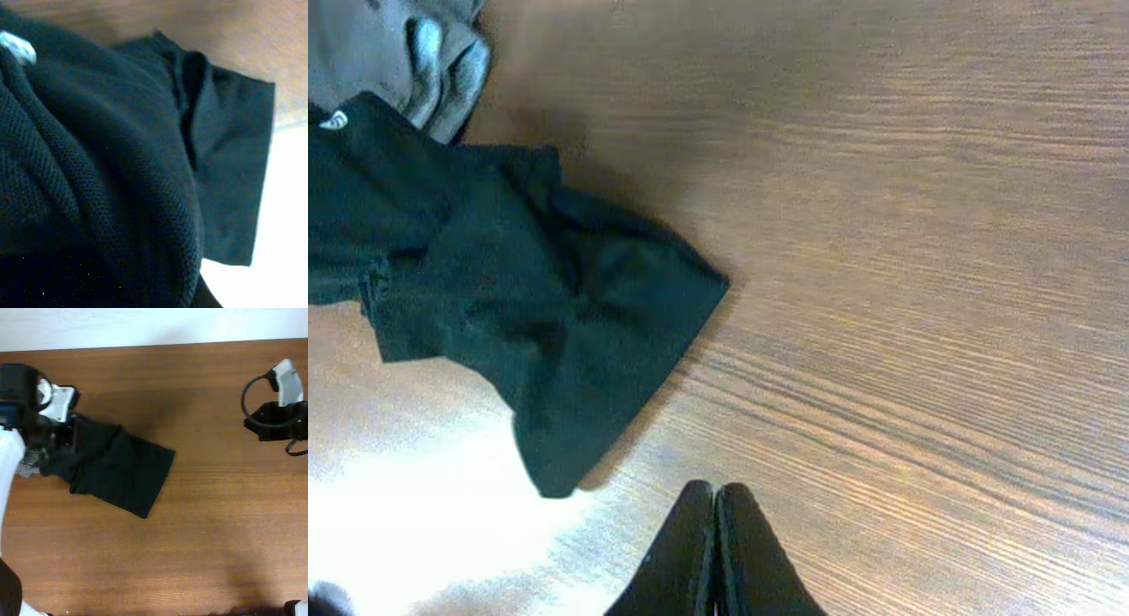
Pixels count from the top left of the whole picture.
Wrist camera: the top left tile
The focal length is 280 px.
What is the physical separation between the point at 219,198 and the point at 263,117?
0.102 metres

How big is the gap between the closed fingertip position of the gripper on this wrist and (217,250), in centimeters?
22.0

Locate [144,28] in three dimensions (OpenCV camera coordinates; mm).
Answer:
(-9, -118, 262)

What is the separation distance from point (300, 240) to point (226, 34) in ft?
0.842

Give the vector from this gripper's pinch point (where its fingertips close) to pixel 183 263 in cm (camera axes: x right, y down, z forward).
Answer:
(0.6, -0.6, -2.6)

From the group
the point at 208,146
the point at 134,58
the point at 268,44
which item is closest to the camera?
the point at 134,58

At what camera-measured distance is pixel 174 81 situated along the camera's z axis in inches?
10.42

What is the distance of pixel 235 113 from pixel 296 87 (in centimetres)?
9.0

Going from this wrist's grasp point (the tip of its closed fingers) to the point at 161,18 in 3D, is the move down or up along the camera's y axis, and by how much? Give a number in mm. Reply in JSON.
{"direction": "up", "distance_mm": 164}

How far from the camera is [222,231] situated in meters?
0.292

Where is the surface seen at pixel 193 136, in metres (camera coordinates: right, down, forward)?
(0.038, -0.017, 0.266)

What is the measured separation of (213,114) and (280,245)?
0.179 m

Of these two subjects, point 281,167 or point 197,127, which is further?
point 281,167

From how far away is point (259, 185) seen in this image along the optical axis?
0.306 m

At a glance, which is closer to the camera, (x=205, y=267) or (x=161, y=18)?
(x=161, y=18)

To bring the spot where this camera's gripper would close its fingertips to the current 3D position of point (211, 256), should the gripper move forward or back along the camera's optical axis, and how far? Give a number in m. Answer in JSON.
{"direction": "forward", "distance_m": 0.197}

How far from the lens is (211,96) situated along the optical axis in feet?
0.901

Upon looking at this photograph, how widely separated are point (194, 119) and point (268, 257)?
18.9cm

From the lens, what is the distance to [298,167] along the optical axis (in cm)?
32.6

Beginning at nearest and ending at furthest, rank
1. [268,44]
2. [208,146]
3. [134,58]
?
1. [134,58]
2. [208,146]
3. [268,44]

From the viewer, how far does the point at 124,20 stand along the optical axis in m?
0.256

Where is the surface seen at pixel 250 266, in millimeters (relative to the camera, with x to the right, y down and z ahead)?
(110, 128, 313)

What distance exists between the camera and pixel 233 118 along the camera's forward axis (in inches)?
11.46

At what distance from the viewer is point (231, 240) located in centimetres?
29.6

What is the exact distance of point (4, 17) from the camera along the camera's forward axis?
8.76 inches

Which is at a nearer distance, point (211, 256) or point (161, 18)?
point (161, 18)

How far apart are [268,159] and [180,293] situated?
283 mm
